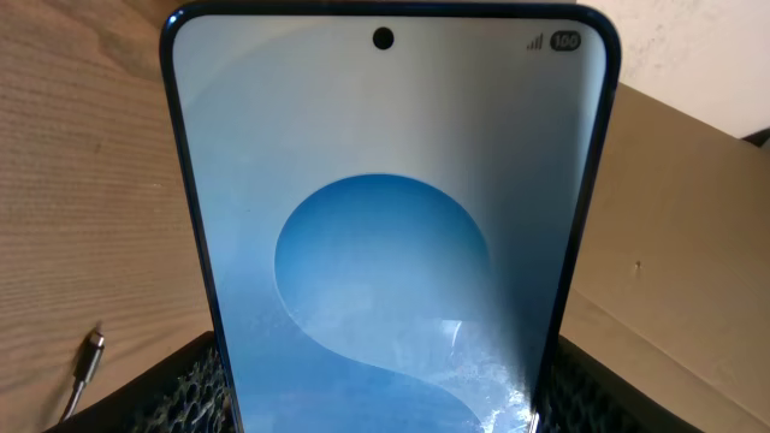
<question>The gripper tips — how far from the phone located at x=391, y=124? Round it. Reply in plain English.</question>
<answer>Straight-line range from the fingertips to the phone located at x=391, y=124: 6 centimetres.</answer>
